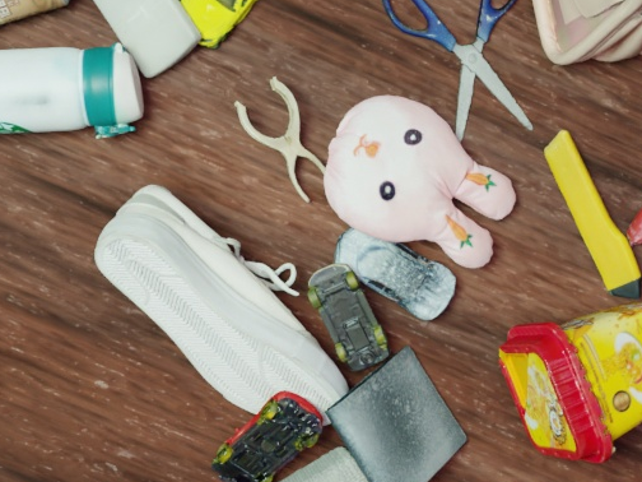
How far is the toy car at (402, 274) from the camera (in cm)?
95.5
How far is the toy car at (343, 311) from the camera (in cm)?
94.4
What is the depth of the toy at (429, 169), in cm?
94.1
